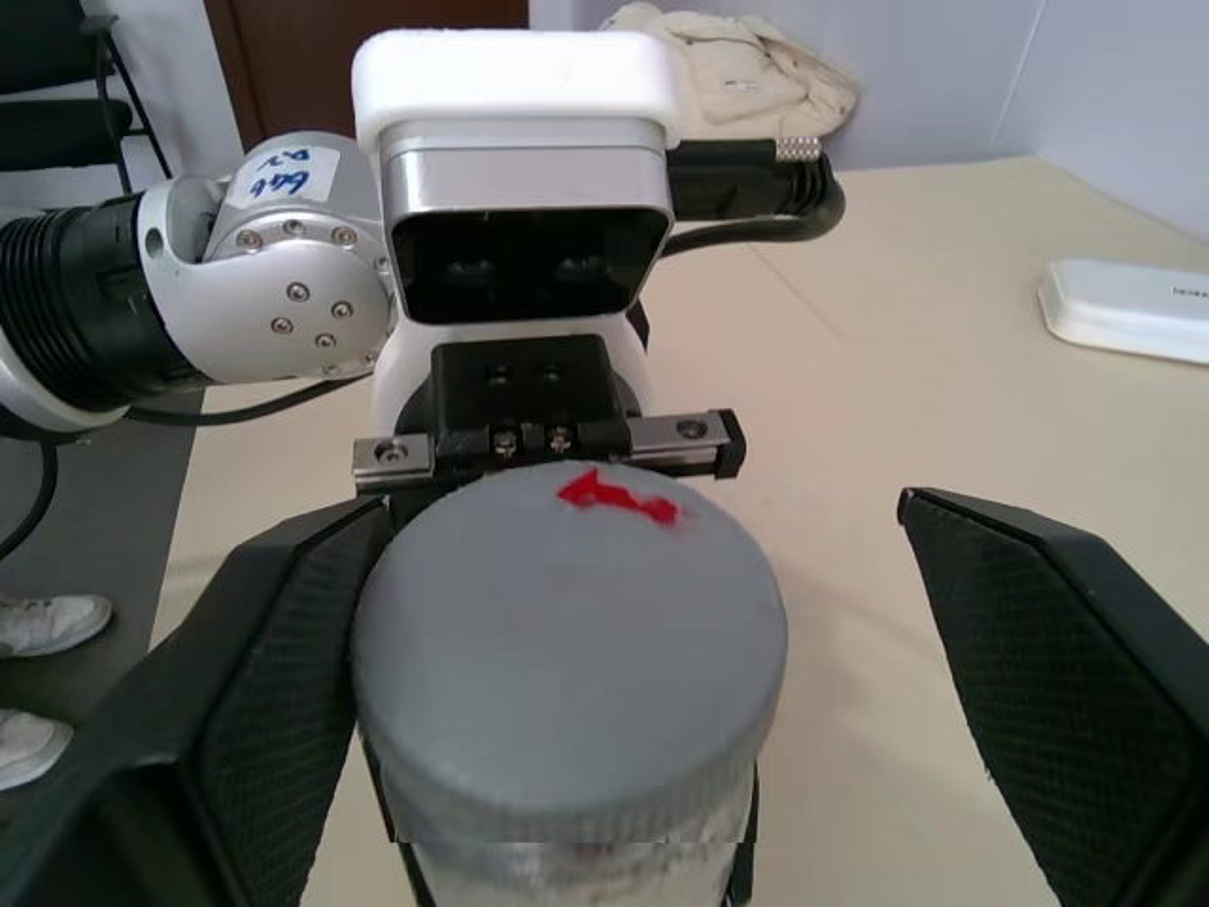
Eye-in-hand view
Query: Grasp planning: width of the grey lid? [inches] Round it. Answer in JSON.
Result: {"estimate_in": 2}
